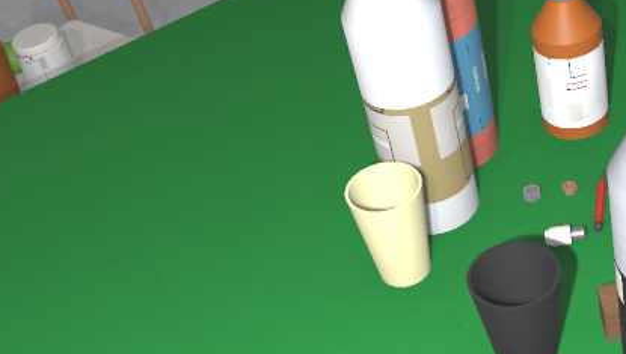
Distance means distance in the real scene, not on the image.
measured distance the spot at (242,23) to the spot at (261,89) = 0.166 m
far object the spot at (242,23) vs the cup @ (395,228) = The spot at (242,23)
measured depth of the spot at (608,18) = 1.277 m
camera distance difference the spot at (245,297) vs the spot at (534,280) = 0.158 m
dist the cup @ (395,228) to the spot at (534,280) = 0.134 m
distance from the spot at (608,18) to the spot at (147,204) = 0.573 m
lens-to-spot at (261,89) distance = 1.340 m
